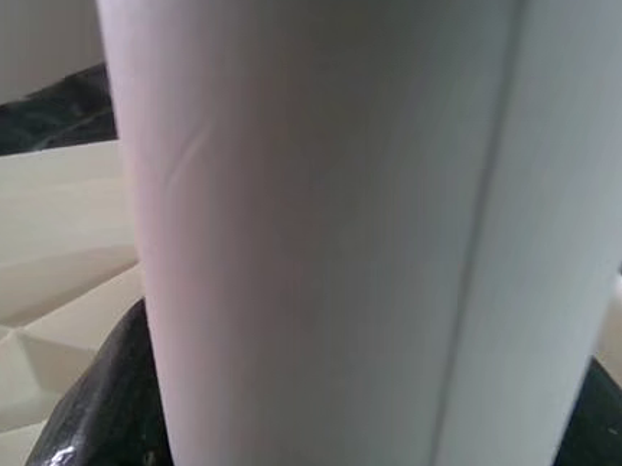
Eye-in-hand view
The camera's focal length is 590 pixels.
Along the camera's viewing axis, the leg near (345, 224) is 50mm out.
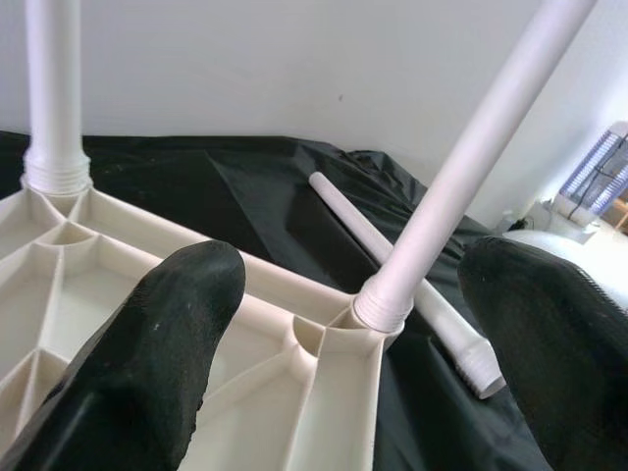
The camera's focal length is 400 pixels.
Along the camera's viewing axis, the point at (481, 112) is 273mm out.
